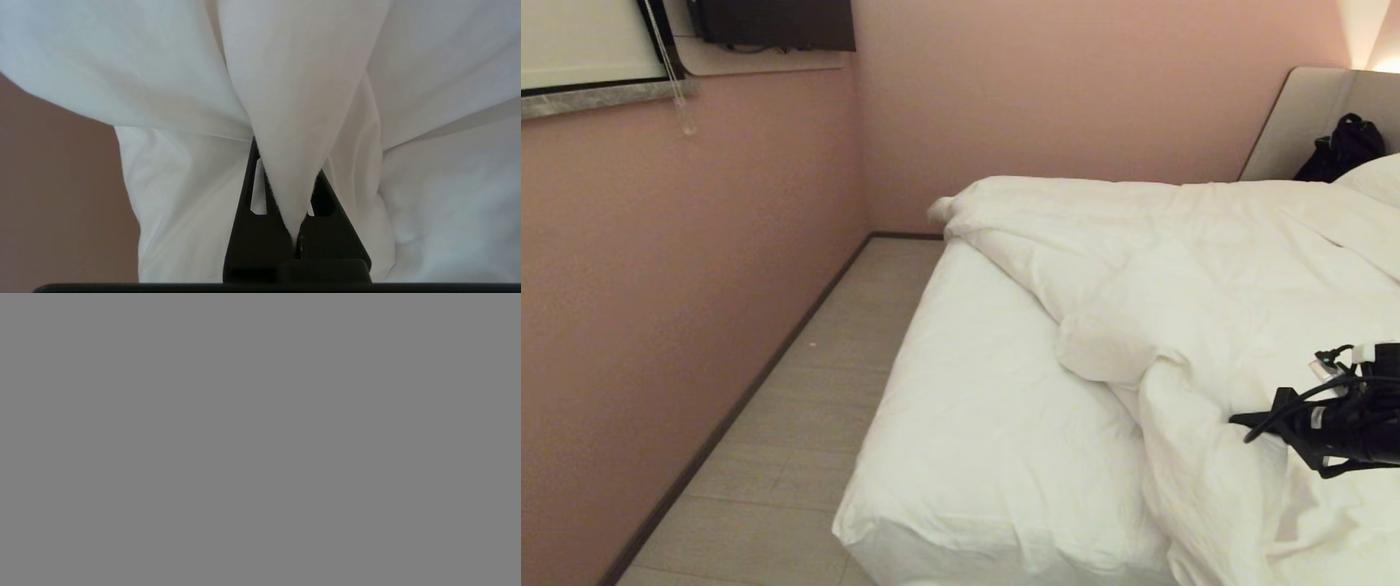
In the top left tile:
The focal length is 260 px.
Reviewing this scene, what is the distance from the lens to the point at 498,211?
12.9 cm

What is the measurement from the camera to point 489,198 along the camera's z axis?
13.1 centimetres

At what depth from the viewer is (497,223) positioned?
129mm

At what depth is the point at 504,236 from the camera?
127 millimetres

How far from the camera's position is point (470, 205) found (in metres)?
0.137
